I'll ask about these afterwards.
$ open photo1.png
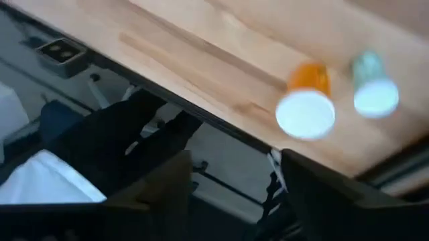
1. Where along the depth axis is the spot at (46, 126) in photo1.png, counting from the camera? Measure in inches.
42.4
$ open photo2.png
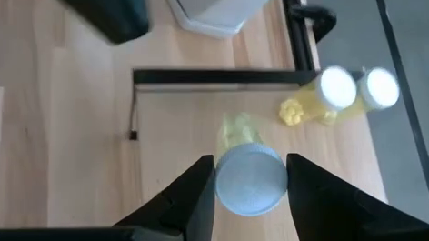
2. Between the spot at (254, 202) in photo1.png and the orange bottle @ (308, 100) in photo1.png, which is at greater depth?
spot at (254, 202) in photo1.png
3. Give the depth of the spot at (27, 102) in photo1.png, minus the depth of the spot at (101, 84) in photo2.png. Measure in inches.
69.2
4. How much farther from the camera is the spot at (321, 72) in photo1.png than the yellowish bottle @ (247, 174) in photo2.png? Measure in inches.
4.0
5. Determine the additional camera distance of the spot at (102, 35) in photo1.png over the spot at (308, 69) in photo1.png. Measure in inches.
3.2
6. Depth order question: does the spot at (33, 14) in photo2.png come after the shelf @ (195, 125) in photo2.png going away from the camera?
Yes.
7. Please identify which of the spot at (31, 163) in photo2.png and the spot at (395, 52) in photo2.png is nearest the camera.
spot at (31, 163) in photo2.png
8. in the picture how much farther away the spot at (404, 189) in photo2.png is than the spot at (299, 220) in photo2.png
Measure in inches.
53.6
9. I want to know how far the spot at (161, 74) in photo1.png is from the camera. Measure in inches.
11.6
